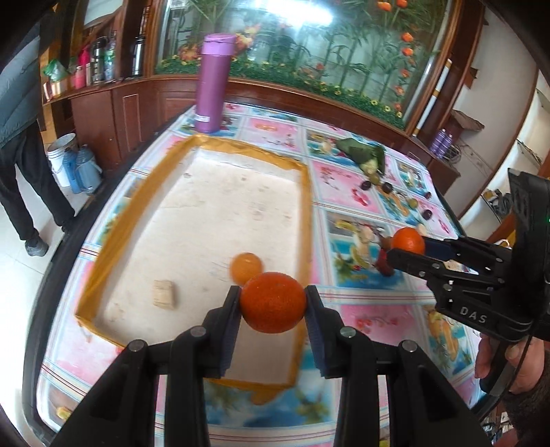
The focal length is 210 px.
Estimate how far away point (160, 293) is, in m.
0.16
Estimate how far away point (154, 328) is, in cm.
15.6
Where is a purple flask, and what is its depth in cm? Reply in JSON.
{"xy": [211, 82], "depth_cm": 31.6}
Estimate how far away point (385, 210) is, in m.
0.36
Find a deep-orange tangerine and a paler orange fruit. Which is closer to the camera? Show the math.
Deep-orange tangerine: at (273, 302), depth ≈ 9.9 cm
Paler orange fruit: at (246, 266), depth ≈ 19.1 cm
Comparison: 9.9 < 19.1
Closer: deep-orange tangerine
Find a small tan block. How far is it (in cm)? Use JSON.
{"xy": [164, 292], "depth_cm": 16.0}
